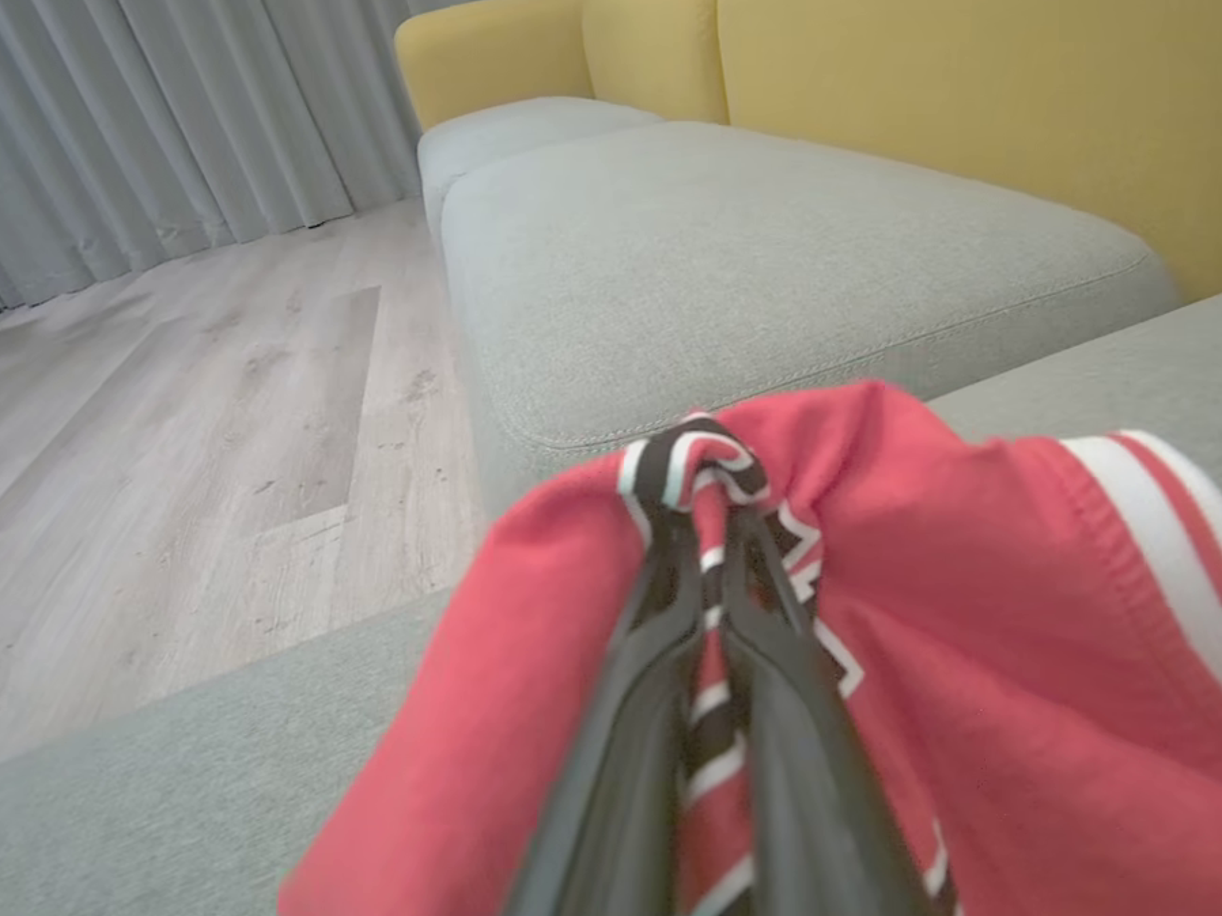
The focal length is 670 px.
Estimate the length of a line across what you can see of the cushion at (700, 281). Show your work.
Real size ≈ 51.7 cm
Opposite edges: (465, 344), (1022, 195)
Size in the image = √((1022 - 465)² + (344 - 195)²) = 577 px
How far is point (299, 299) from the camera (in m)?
1.985
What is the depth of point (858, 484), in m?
0.101
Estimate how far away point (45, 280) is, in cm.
268.2
